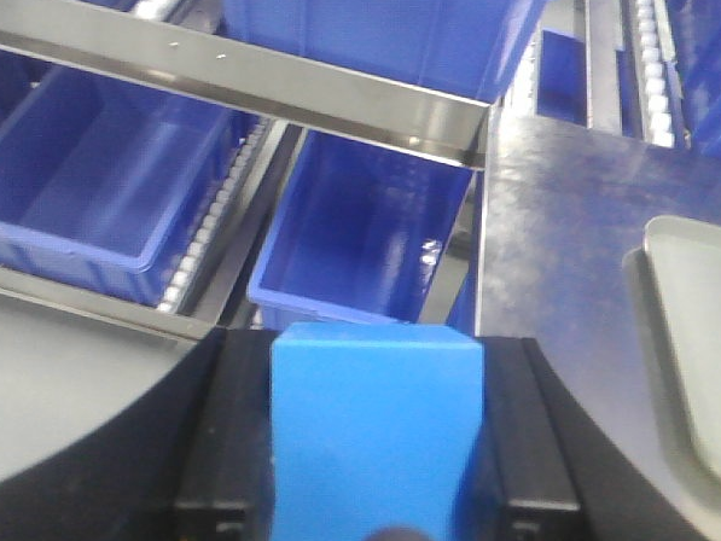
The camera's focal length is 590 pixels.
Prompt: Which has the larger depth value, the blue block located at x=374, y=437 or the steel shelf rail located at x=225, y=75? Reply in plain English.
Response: My answer is the steel shelf rail.

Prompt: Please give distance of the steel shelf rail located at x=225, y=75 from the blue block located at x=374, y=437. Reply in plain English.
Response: I'd say 67.4 centimeters.

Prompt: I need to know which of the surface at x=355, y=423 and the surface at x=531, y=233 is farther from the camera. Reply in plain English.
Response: The surface at x=531, y=233, by depth.

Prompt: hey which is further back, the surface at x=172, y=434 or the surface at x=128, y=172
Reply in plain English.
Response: The surface at x=128, y=172 is the farther one.

